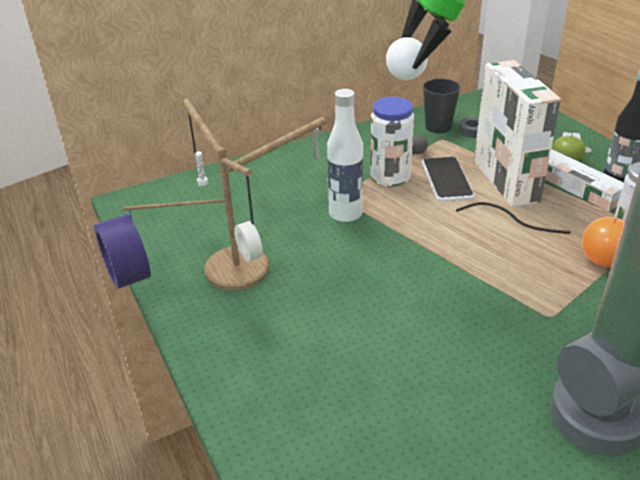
Find the depth of the ball @ (404, 59). In feet, please. Tell me briefly. It's 3.1 ft away.
Camera distance of the box @ (583, 181) (feet)? Tell me briefly. 4.1 ft from the camera.
Looking at this photo, what's the depth of the spot at pixel (563, 143) (feet)? Tell me briefly. It's about 4.3 ft away.
What distance separates the ball @ (404, 59) from the box @ (583, 181) (feet)? Tell me briefly. The distance is about 1.6 ft.
For the spot at pixel (130, 6) and the spot at pixel (556, 267), which is farther from the camera? Tell me briefly. Probably the spot at pixel (130, 6).
How much distance separates the camera from the spot at pixel (18, 209) (feet)? Tell me briefly. Roughly 9.6 ft from the viewpoint.
